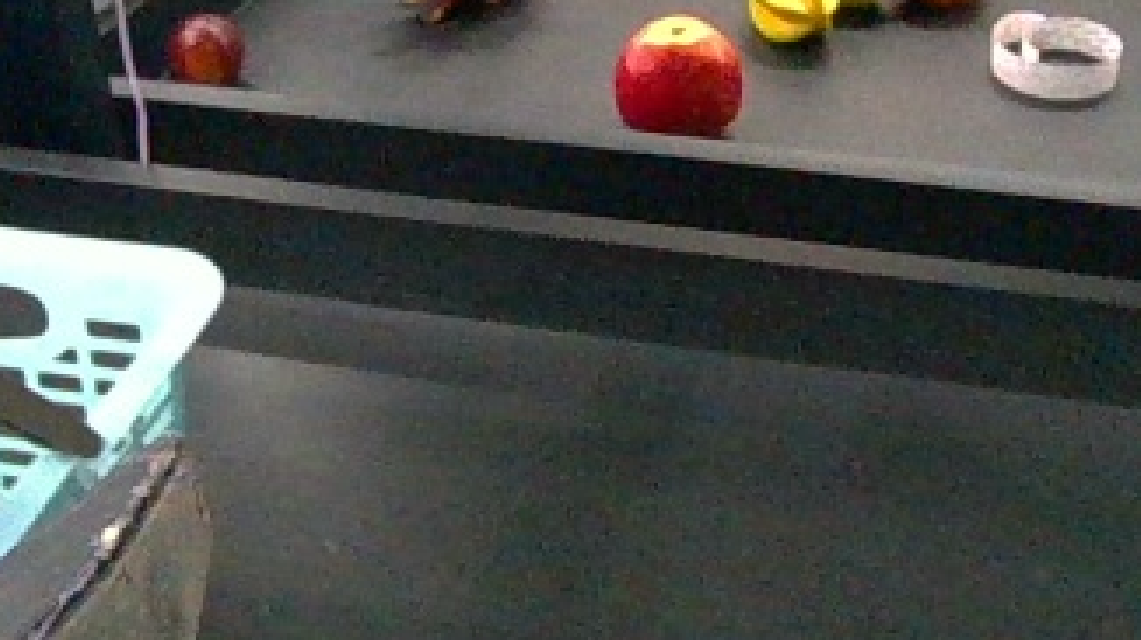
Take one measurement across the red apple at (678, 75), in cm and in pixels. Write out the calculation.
Real size ≈ 8.9 cm
Opposite edges: (617, 75), (740, 75)
Apparent size = 740 - 617 = 123 px
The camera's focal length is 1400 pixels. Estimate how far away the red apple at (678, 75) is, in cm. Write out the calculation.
Depth = focal length · real size / apparent size = 1400 · 8.9 / 123 = 101.3 cm
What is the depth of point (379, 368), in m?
0.809
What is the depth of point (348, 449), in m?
0.749
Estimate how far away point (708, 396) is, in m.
0.776
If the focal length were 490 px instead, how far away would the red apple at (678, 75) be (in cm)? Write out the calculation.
Depth = focal length · real size / apparent size = 490 · 8.9 / 123 = 35.5 cm
